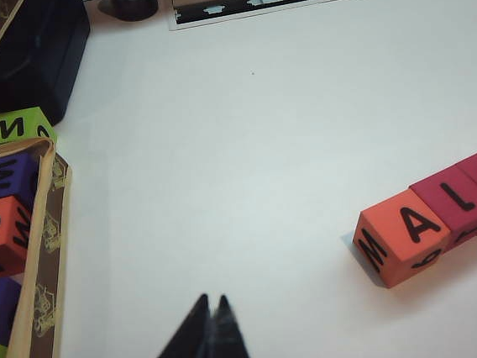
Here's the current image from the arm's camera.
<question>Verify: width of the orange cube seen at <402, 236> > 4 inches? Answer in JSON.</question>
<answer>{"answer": false}</answer>
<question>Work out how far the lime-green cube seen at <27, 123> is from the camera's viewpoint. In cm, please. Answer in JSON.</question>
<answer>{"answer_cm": 42.0}</answer>
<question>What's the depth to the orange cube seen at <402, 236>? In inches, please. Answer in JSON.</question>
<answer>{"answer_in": 11.7}</answer>
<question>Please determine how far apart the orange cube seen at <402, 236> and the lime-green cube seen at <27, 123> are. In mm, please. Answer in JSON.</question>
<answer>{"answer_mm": 396}</answer>
